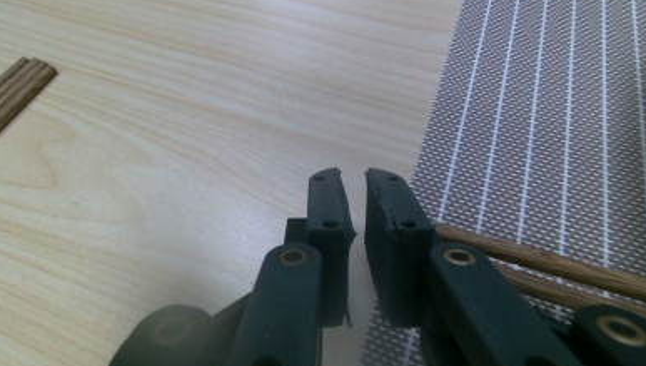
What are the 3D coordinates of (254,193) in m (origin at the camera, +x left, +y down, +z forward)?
(0.025, 0.004, 0.132)

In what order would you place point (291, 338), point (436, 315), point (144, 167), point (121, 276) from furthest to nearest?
point (144, 167), point (121, 276), point (436, 315), point (291, 338)

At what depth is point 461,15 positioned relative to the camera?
172mm

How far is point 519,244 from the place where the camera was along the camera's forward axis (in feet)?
0.370

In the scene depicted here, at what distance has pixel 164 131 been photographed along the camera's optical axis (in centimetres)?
14.8

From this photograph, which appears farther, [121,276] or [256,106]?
[256,106]

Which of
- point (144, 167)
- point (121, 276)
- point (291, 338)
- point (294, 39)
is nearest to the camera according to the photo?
point (291, 338)

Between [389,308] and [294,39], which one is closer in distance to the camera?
[389,308]

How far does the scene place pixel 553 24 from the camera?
16.5cm

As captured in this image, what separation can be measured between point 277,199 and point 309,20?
9.8 centimetres

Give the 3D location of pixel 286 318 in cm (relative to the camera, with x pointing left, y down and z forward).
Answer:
(0.6, 2.0, 5.5)

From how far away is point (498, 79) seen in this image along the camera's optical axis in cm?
15.1

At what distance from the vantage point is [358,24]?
174mm

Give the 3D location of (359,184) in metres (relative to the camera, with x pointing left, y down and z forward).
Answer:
(-0.013, 0.001, 0.129)

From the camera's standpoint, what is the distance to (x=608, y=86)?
0.146 metres

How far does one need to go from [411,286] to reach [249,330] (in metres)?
0.037

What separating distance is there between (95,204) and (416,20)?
160 millimetres

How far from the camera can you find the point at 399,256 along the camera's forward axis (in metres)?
0.075

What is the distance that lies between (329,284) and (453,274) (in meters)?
0.026

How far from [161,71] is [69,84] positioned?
4.3cm

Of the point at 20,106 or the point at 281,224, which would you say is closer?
the point at 281,224

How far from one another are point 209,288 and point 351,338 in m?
0.047

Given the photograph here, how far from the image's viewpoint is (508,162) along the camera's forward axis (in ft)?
0.429
